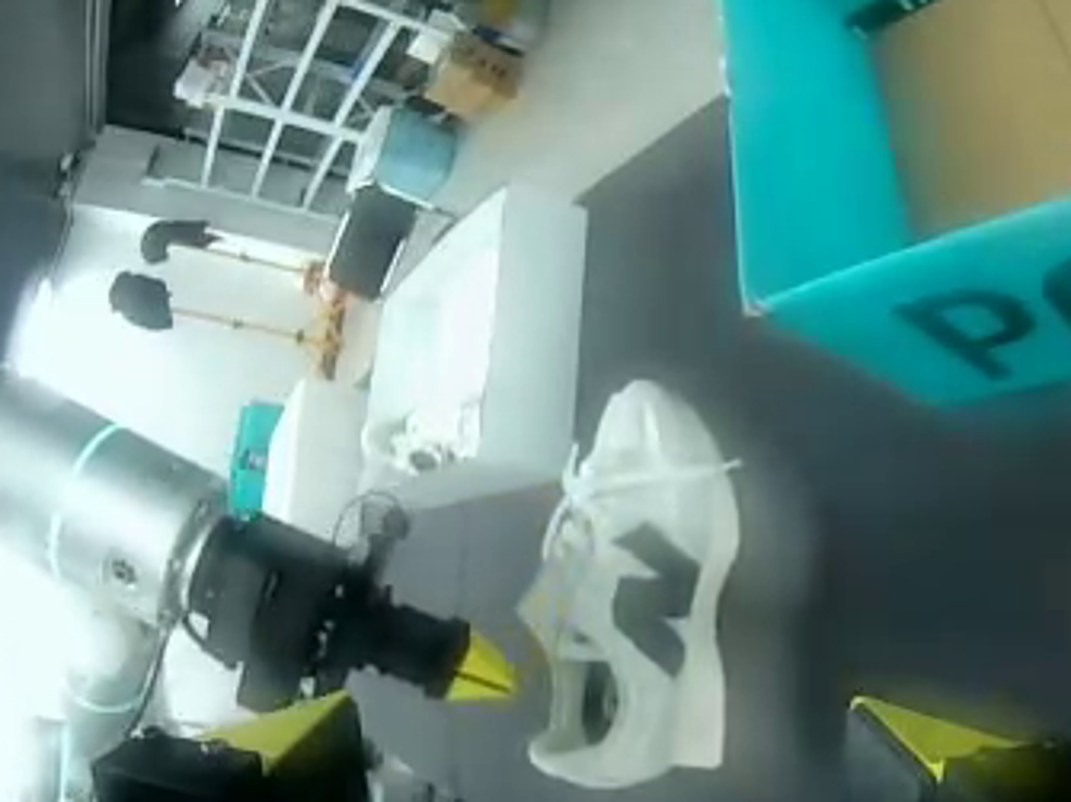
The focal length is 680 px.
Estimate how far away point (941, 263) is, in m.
0.199
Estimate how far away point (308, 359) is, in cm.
435.7
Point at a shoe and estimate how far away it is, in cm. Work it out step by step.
Position in the image: (644, 528)
Endpoints: (611, 788), (645, 381)
Apparent size = √((645 − 611)² + (788 − 381)²) = 408 px
Real size ≈ 27.6 cm
Distance from the camera = focal length × real size / apparent size = 680 × 27.6 / 408 = 46.0 cm
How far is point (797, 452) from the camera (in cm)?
42.2
